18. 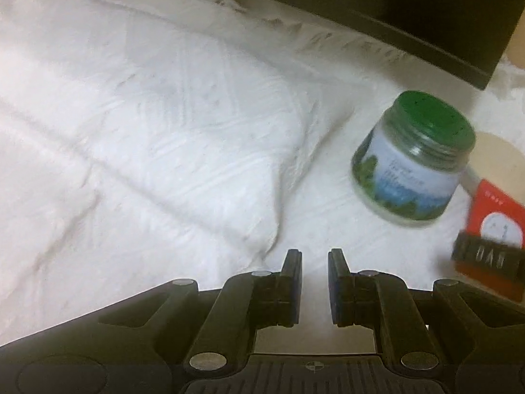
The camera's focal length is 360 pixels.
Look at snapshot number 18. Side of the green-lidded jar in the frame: right.
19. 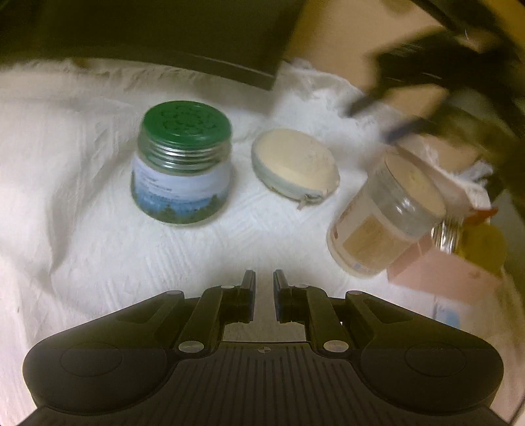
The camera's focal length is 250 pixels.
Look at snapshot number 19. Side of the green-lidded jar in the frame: left.
